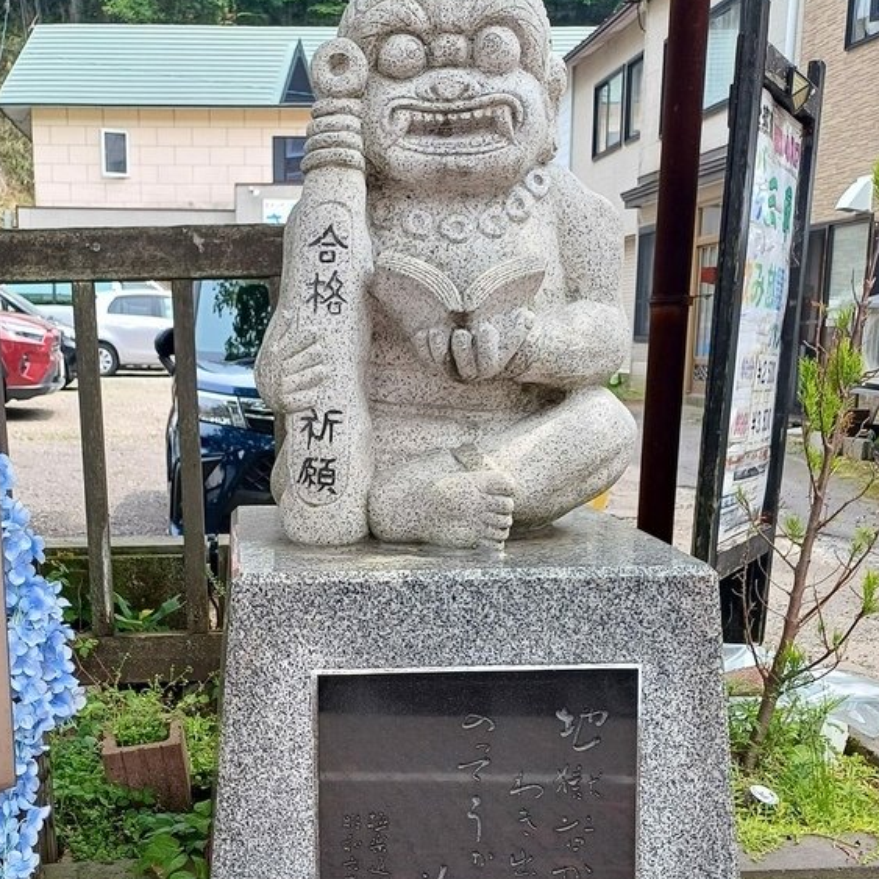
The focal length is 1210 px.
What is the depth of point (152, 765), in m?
2.93
